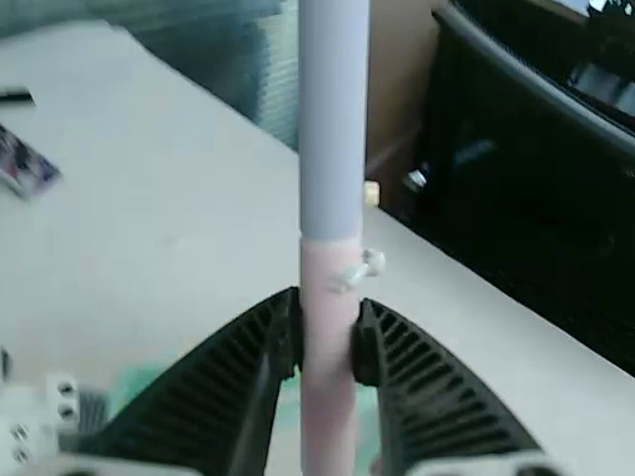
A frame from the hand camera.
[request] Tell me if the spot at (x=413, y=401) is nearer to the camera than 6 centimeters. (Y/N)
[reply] N
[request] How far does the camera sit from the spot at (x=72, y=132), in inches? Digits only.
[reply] 24.3
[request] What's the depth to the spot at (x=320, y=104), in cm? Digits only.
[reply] 10.5
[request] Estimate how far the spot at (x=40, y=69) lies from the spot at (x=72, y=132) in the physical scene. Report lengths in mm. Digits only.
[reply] 134
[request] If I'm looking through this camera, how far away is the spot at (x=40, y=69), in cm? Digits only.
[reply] 69.2
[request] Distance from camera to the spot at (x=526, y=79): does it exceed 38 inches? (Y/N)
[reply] N
